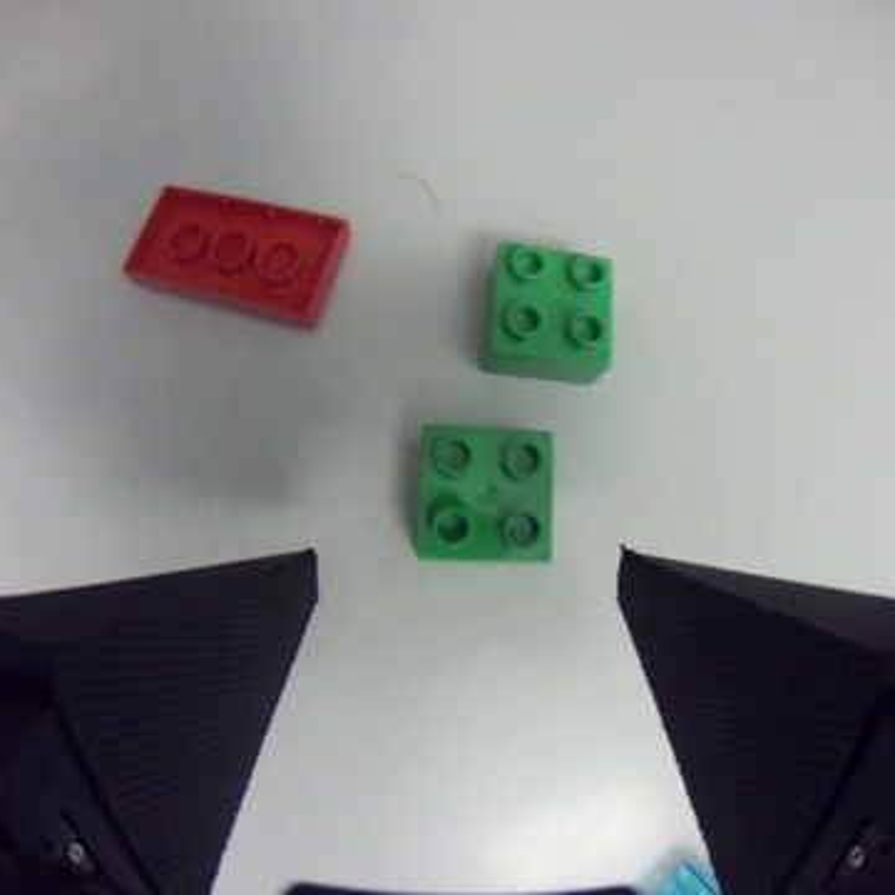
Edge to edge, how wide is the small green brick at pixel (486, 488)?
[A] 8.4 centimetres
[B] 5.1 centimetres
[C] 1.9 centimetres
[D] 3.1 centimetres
D
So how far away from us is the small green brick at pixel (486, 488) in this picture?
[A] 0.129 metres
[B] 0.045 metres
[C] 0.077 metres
A
